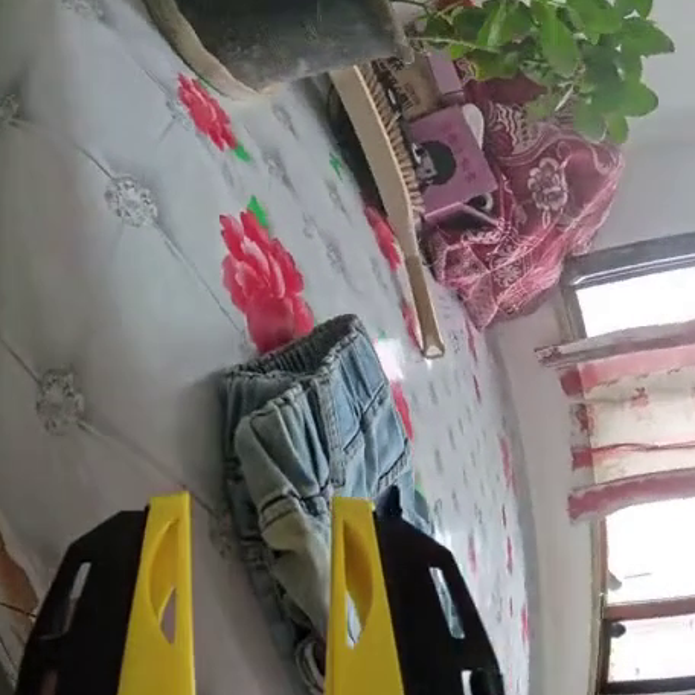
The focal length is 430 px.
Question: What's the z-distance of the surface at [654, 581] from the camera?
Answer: The camera is 1666 mm from the surface at [654, 581].

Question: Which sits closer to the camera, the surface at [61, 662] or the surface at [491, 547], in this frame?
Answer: The nearer one is the surface at [61, 662].

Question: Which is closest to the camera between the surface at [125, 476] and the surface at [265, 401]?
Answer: Closer: the surface at [125, 476]

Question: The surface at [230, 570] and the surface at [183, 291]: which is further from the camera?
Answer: The surface at [183, 291] is the more distant one.

